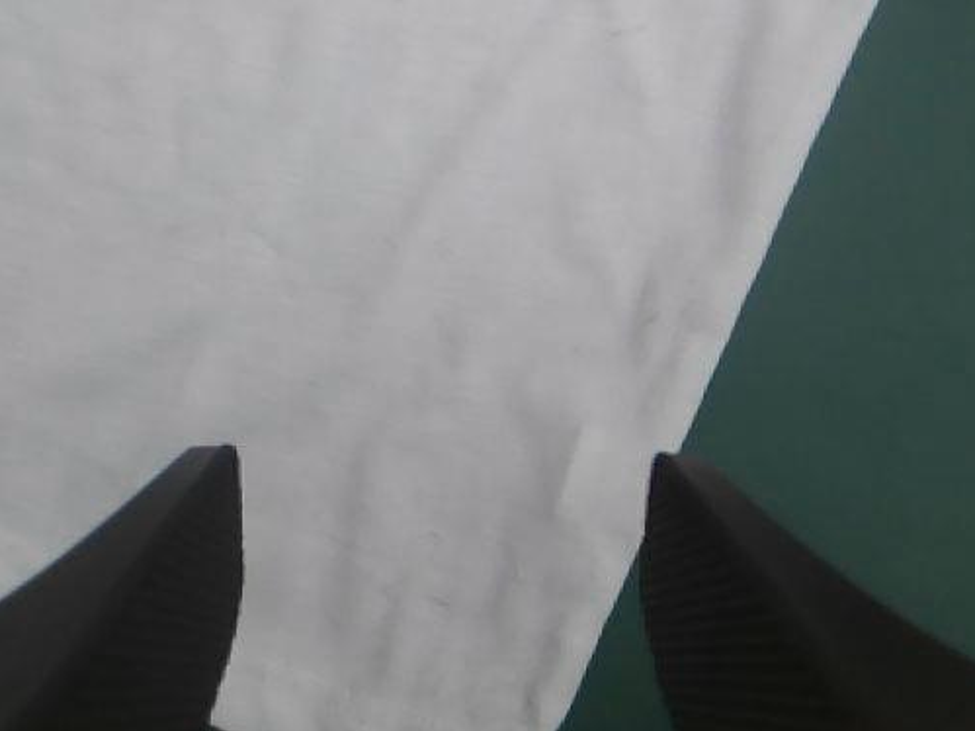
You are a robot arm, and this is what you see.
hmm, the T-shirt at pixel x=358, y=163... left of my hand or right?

left

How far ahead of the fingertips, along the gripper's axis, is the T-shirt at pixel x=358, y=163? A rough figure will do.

approximately 5 in

